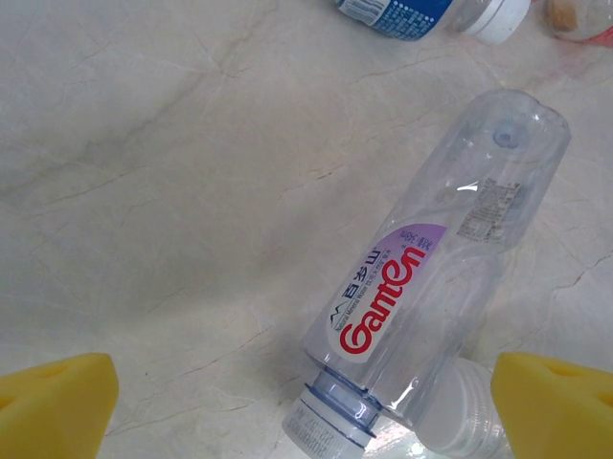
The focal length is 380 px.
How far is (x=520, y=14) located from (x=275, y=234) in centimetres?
16.5

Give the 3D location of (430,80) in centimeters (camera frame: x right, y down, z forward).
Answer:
(7.5, -8.7, 21.8)

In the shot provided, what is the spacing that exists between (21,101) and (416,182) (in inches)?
6.83

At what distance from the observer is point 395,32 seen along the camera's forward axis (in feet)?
0.628

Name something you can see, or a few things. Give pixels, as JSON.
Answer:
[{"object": "clear bottle", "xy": [432, 277]}]

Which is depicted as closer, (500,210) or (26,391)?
(26,391)

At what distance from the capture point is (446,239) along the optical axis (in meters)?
0.146

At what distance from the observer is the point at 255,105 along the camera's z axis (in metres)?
0.185

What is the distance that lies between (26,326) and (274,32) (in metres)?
0.175

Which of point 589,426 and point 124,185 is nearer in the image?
point 589,426

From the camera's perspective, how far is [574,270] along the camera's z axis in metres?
0.231

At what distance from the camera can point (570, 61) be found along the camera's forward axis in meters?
0.255

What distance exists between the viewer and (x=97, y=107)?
0.163 m

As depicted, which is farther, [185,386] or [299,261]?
[299,261]

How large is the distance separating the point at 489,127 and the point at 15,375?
18.3 centimetres

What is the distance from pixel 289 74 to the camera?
7.57 inches

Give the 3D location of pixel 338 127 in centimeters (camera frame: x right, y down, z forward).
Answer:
(2.0, -5.4, 19.6)

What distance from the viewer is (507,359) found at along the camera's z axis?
88 millimetres
